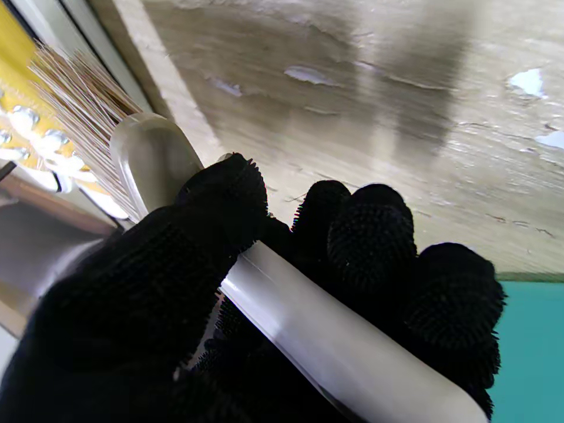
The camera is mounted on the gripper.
Q1. Where along the depth axis is the surface at 293,299, counting from the camera (cm)?
A1. 8.3 centimeters.

Q2. From where the camera is, is the bristles near 80,100 the more distant one compared to the surface at 209,204?
A2. Yes.

Q3. Tell me how far into the scene the handle near 314,329 sits, measured from the camera. (in cm)
A3. 7.8 centimeters.

Q4. Please tell me the depth of the surface at 265,87 as seen from the camera. (in cm)
A4. 14.0 centimeters.

